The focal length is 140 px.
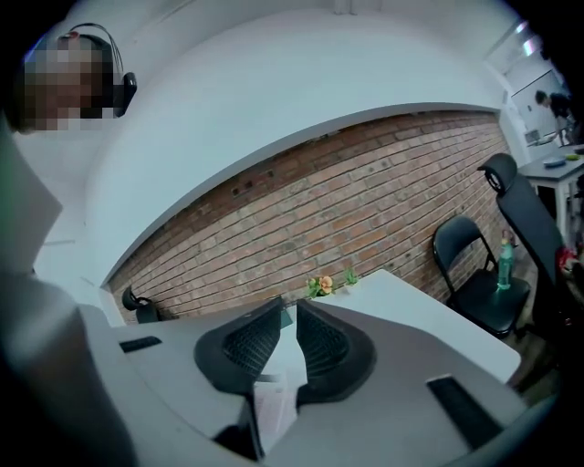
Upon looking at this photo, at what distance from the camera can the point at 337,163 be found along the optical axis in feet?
1.973

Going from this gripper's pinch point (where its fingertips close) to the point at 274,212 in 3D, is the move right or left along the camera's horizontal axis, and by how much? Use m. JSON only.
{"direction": "left", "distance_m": 0.078}

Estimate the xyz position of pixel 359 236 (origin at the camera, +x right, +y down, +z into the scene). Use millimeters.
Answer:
(318, 23, 607)

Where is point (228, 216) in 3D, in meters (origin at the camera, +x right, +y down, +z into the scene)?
(-0.325, -0.078, 0.666)

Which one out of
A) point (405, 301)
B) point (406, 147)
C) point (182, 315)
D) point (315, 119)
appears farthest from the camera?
point (182, 315)

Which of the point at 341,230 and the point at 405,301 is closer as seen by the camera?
the point at 405,301

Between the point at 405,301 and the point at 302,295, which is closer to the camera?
the point at 405,301

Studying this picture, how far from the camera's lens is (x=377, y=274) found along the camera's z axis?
563mm

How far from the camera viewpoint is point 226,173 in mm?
556

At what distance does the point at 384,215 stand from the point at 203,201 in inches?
37.33

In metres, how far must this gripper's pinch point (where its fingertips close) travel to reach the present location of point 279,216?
0.550

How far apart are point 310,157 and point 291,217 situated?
0.307m

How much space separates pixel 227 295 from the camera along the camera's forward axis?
68.5 cm

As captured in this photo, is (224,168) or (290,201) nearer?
(224,168)

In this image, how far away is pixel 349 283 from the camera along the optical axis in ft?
1.686

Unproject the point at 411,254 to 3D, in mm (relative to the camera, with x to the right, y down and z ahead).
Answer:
(619, 121, 582)

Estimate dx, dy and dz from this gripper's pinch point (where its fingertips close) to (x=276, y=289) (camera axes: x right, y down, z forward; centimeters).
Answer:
(-7.3, 23.6, 54.8)

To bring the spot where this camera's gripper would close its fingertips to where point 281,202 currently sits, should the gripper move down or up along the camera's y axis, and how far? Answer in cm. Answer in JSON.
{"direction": "up", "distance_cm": 19.3}

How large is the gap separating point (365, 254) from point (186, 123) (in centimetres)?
114.9

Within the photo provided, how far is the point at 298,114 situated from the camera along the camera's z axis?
46.5 centimetres

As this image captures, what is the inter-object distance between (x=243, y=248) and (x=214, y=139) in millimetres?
537

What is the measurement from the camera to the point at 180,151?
20.71 inches

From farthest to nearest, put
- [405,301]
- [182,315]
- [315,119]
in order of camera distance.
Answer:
[182,315]
[315,119]
[405,301]

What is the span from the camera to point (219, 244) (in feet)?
2.223

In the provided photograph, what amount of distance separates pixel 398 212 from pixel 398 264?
0.863ft

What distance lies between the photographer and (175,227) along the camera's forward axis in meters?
0.706

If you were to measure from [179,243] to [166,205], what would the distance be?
0.263 m
